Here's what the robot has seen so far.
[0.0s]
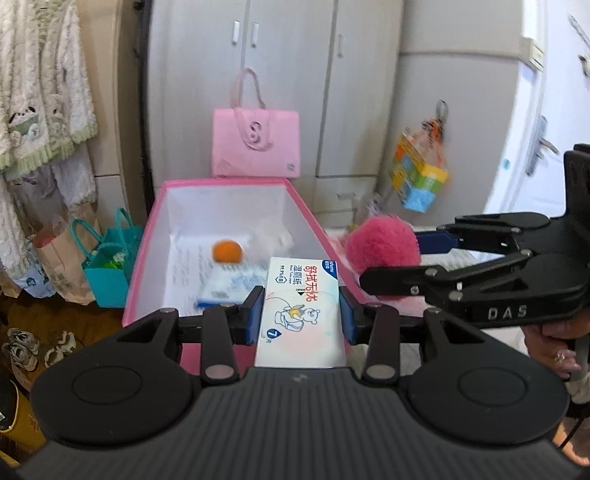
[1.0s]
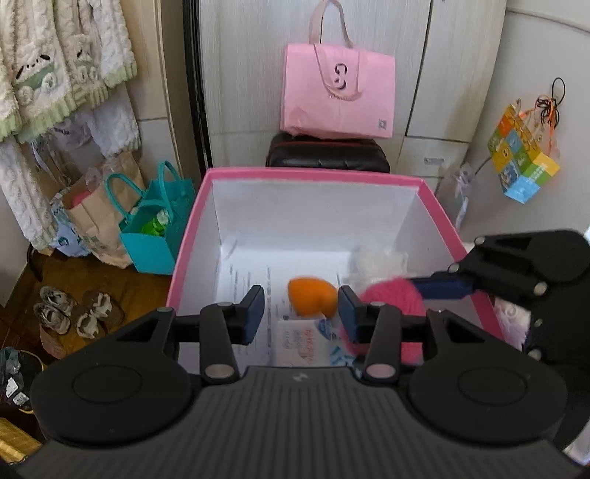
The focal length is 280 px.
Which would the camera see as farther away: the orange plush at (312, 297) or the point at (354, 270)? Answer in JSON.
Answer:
{"result": "point at (354, 270)"}
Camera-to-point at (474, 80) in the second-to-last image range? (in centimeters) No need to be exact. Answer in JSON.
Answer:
{"result_cm": 70}
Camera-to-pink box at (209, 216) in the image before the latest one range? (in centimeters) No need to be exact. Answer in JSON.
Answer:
{"result_cm": 44}
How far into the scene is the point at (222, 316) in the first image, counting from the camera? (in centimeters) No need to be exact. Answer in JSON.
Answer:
{"result_cm": 9}
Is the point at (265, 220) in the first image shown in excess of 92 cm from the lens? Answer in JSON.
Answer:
{"result": false}
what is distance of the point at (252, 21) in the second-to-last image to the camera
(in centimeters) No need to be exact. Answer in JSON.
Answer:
{"result_cm": 79}
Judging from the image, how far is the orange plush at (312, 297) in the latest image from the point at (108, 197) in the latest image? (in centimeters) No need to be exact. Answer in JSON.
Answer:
{"result_cm": 81}
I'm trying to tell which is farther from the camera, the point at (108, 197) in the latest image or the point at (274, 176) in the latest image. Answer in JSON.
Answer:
{"result": "point at (108, 197) in the latest image"}
